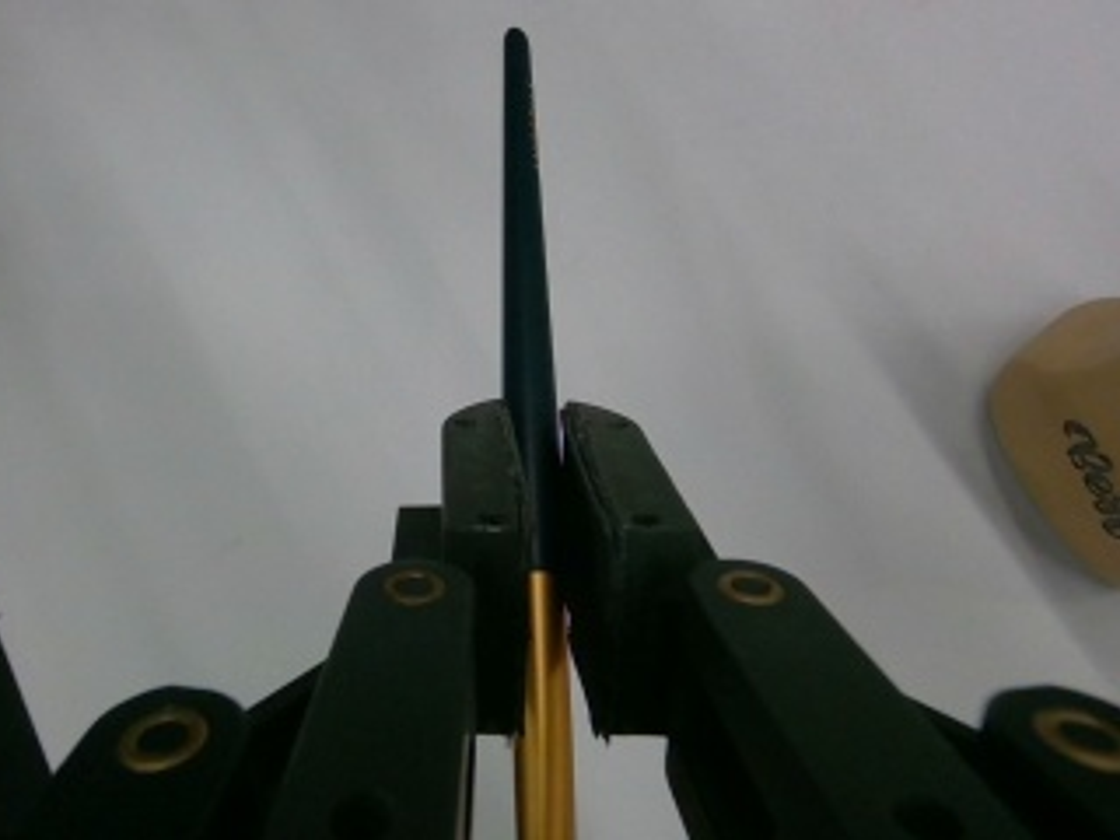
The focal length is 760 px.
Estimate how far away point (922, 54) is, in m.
0.26
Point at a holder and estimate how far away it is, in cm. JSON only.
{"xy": [1118, 456], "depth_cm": 18.3}
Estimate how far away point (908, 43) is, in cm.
26.0
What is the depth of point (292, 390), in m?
0.23
